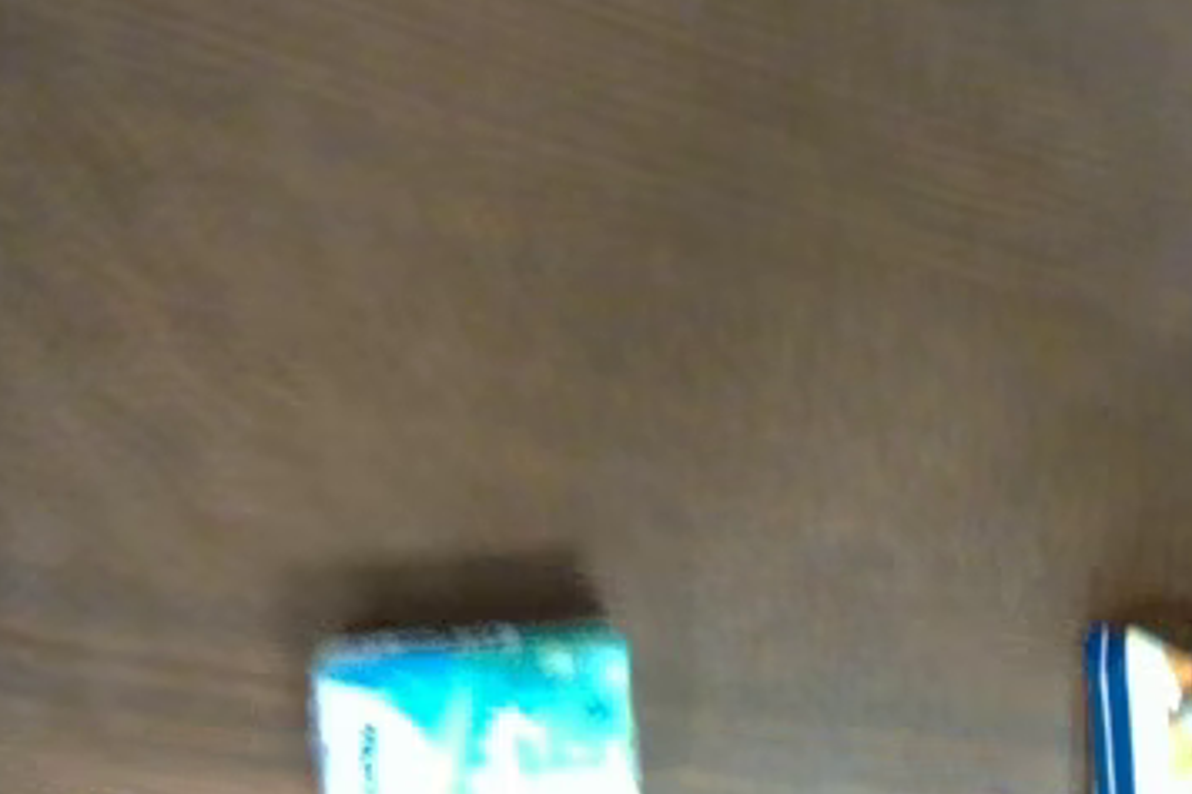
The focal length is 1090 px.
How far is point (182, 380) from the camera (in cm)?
26.9
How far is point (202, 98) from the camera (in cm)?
26.5
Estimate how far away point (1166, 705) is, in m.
0.30
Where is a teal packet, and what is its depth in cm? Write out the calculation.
Location: (473, 721)
Edge pixels: (319, 760), (635, 727)
Size in pixels = sqrt((635 - 319)^2 + (760 - 727)^2) = 318 px
Actual size: about 7.5 cm
Depth = focal length * actual size / size in pixels = 1090 * 7.5 / 318 = 25.7 cm
